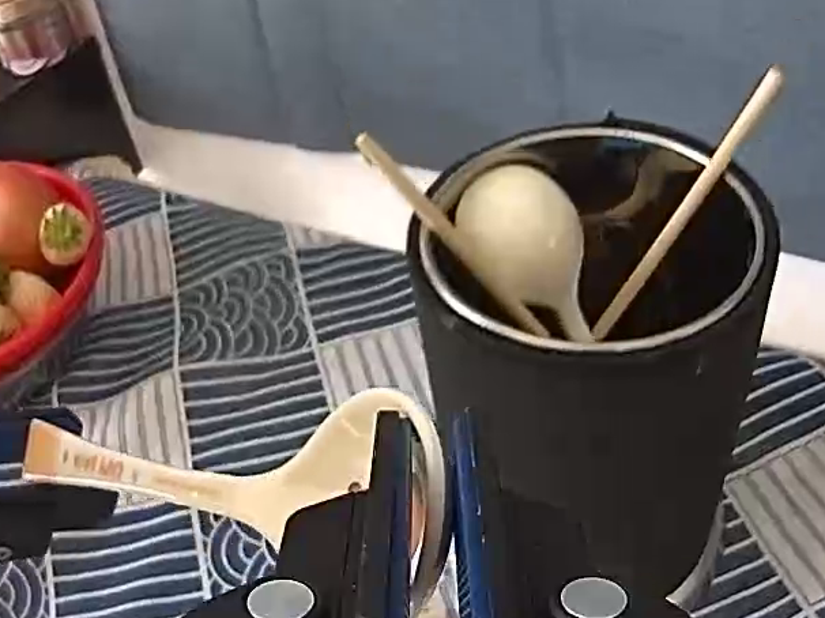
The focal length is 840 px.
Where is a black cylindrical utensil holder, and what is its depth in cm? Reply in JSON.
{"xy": [616, 432], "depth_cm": 20.8}
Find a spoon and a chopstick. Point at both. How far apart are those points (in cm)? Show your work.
Spoon: at (518, 217), depth ≈ 25.8 cm
Chopstick: at (426, 211), depth ≈ 23.6 cm
Offset in the image plane ≈ 2.9 cm
Depth offset = 25.8 − 23.6 = 2.2 cm
Total distance = √(offset in the image plane² + depth offset²) = √(2.9² + 2.2²) = 3.6 cm
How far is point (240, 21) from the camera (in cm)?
52.9
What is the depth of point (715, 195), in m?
0.247
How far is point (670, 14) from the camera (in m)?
0.372
